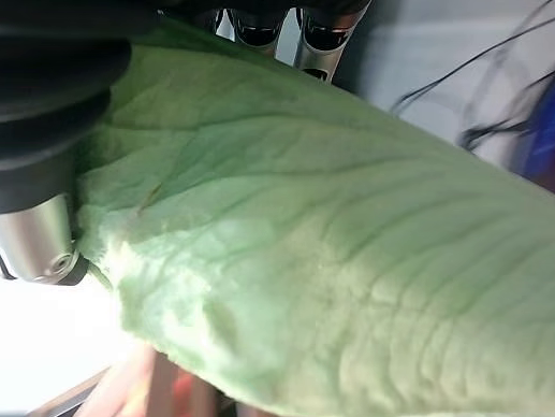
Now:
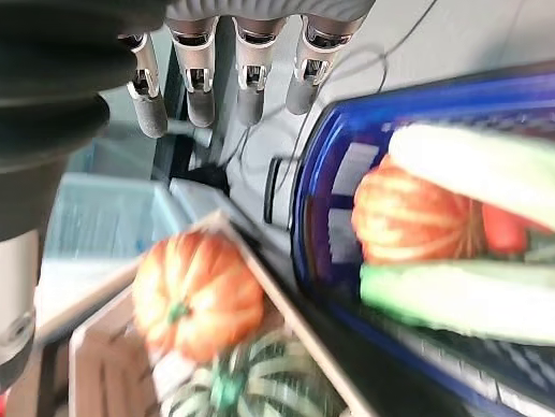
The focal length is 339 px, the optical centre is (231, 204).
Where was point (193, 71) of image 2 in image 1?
moved
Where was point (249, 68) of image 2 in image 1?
moved
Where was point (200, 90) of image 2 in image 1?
moved
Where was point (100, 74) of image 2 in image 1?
on the gripper
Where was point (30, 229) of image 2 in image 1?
on the gripper
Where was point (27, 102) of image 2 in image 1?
on the gripper
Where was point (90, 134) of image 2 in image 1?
on the gripper
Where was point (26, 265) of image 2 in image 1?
on the gripper
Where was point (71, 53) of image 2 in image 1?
on the gripper
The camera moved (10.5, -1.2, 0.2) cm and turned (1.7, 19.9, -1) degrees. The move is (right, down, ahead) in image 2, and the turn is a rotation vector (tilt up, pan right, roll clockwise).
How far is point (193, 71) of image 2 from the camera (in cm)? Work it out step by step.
Same point in image 1: it moved, so can't triangulate
Estimated depth ~ 16.2 cm
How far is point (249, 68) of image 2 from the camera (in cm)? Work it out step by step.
Same point in image 1: it moved, so can't triangulate
Estimated depth ~ 15.3 cm
